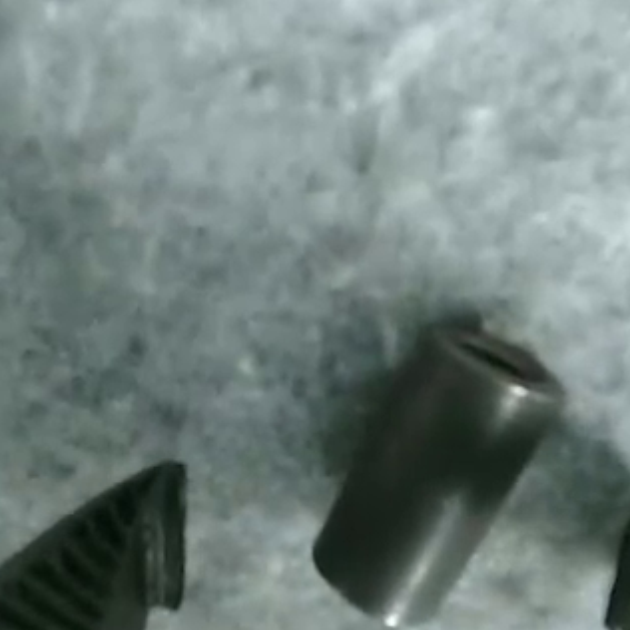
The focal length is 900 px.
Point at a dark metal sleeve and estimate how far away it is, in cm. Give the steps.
Location: (461, 423)
Opposite edges: (351, 601), (507, 344)
Span in pixels = sqrt((507 - 351)^2 + (601 - 344)^2) = 301 px
Actual span: about 3.7 cm
Distance = focal length * actual span / span in pixels = 900 * 3.7 / 301 = 11.1 cm
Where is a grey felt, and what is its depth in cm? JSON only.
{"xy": [30, 172], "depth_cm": 11.7}
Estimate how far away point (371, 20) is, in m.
0.108
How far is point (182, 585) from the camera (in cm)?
12.3
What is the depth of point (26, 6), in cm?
11.2
